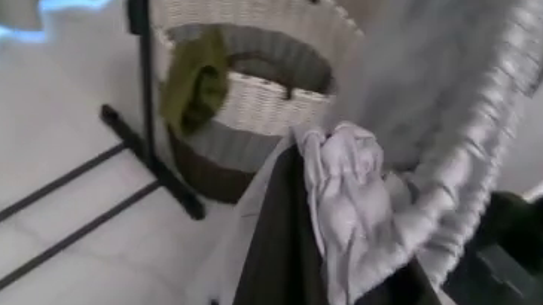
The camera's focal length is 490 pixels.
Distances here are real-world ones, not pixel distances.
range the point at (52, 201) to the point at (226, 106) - 54.3 cm
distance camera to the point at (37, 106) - 129.0 cm
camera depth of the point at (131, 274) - 108.7 cm
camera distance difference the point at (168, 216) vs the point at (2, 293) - 17.4 cm
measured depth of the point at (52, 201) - 114.5 cm
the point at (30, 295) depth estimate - 101.8 cm
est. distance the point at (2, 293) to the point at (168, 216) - 39.0 cm
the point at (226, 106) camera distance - 89.4 cm
